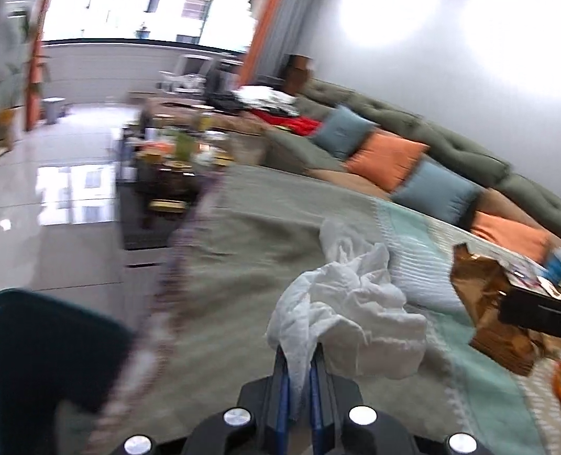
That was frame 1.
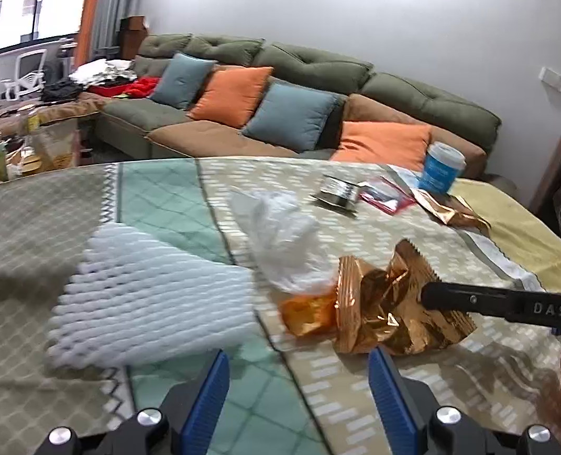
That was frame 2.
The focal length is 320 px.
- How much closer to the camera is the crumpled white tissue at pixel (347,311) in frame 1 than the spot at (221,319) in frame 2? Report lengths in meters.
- 0.04 meters
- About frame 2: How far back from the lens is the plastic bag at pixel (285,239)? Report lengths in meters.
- about 0.22 meters
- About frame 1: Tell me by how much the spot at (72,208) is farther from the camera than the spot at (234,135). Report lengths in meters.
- about 0.38 meters
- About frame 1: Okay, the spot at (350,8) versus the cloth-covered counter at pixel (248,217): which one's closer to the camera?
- the cloth-covered counter at pixel (248,217)
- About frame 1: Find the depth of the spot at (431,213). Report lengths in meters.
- about 1.54 meters
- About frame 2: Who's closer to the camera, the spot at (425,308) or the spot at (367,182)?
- the spot at (425,308)
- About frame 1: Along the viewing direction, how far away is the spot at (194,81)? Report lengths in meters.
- about 3.55 meters
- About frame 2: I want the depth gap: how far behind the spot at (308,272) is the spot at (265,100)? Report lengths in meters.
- about 1.35 meters
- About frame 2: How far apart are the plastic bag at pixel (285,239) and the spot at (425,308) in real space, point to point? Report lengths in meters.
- about 0.11 meters
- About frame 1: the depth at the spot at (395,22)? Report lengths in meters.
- about 2.31 meters
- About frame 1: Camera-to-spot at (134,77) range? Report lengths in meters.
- about 3.66 meters
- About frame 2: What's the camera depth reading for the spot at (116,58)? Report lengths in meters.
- about 2.63 meters
